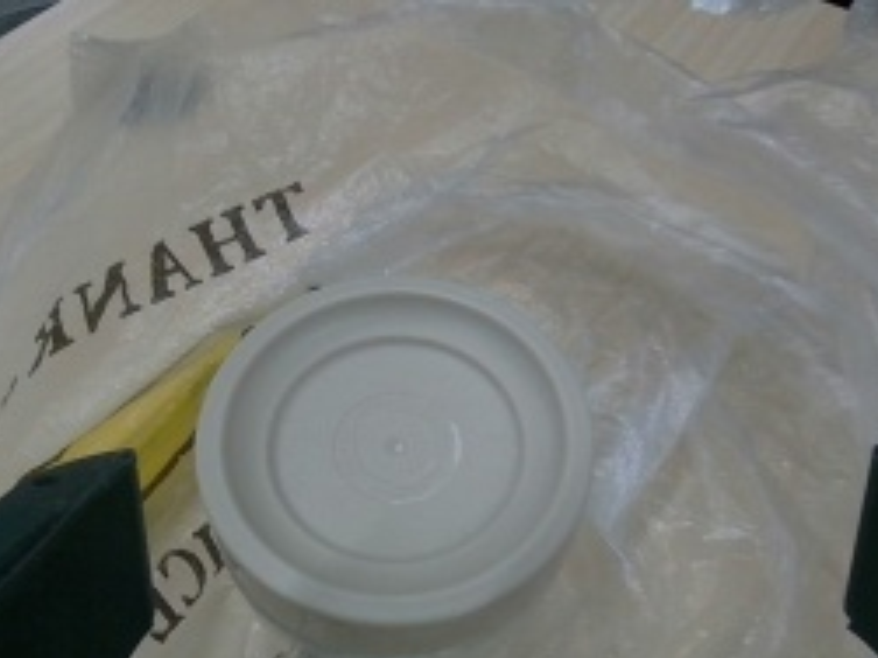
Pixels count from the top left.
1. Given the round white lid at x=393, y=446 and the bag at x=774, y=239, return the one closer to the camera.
The round white lid is nearer the lens.
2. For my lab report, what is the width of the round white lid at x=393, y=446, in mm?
Just about 75 millimetres.
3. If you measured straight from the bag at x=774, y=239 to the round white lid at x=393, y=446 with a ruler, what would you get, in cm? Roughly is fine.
My estimate is 13 centimetres.
